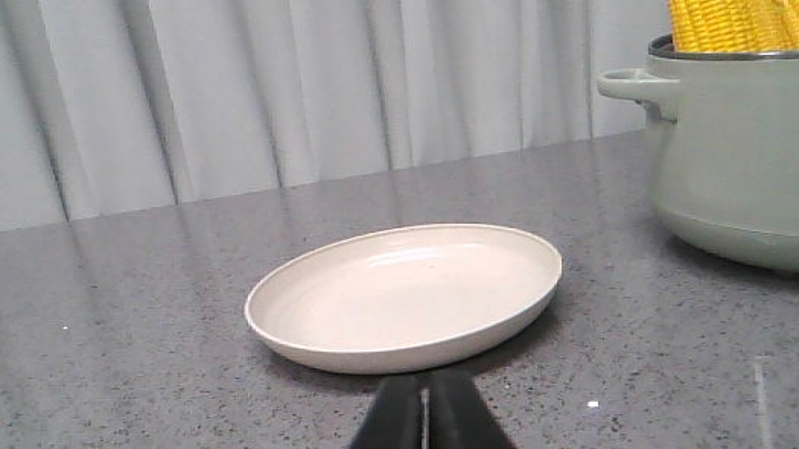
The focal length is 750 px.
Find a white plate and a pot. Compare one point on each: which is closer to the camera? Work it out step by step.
White plate: at (405, 299), depth ≈ 49.5 cm
Pot: at (792, 157), depth ≈ 40.8 cm
Compare the depths: 40.8 < 49.5
Closer to the camera: pot
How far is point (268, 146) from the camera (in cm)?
88.3
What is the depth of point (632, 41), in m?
0.87
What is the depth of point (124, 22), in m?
0.82
